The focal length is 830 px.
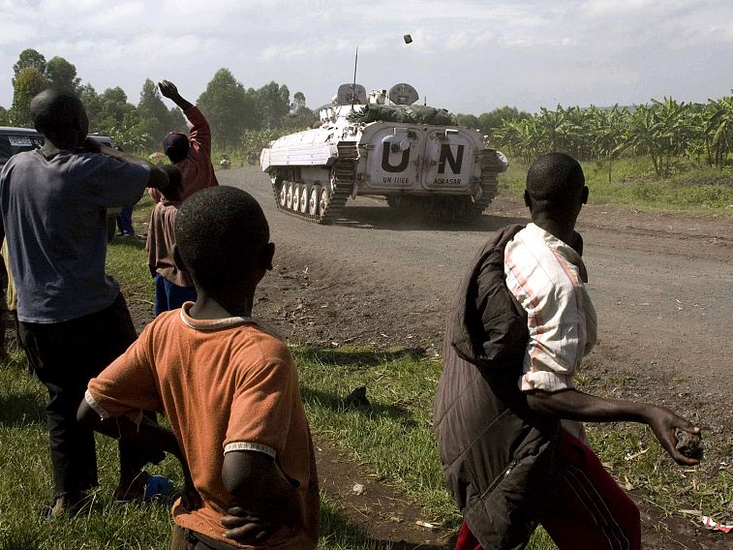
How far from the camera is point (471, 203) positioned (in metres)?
16.0

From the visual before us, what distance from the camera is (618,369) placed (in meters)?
5.59

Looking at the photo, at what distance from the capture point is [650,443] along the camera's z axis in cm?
448

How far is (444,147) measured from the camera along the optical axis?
15.1 metres

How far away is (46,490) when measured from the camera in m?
3.89

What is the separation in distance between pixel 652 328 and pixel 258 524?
5343 millimetres

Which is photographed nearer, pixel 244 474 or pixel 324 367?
pixel 244 474

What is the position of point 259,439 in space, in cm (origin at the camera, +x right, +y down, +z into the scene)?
(-22, 34, 174)

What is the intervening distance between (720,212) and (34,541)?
15773 millimetres

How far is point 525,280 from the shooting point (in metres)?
2.29

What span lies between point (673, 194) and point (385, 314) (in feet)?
46.1

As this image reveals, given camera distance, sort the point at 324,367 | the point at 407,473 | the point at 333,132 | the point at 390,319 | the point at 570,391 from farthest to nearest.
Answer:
the point at 333,132 > the point at 390,319 > the point at 324,367 > the point at 407,473 > the point at 570,391

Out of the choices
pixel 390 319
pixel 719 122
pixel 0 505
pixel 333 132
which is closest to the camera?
pixel 0 505

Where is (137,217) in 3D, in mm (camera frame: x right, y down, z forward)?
(-4678, -1179, 17098)

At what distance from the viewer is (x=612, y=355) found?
5.86m

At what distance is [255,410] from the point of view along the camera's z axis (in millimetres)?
1752

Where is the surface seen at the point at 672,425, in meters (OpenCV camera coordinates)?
(0.77, 0.38, 2.08)

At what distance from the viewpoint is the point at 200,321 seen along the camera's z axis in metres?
1.92

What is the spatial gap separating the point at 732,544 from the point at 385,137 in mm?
11746

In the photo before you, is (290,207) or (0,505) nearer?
(0,505)

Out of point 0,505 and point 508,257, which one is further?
point 0,505

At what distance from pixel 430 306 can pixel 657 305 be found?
206cm

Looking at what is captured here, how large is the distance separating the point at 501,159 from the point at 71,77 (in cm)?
5431
